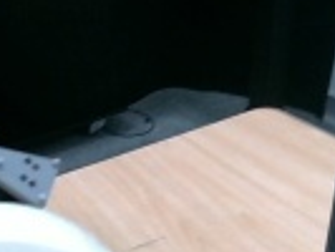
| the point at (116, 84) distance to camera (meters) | 1.7 |
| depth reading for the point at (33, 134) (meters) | 1.6 |
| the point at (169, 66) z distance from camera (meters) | 1.7 |
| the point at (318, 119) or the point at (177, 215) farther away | point at (318, 119) |
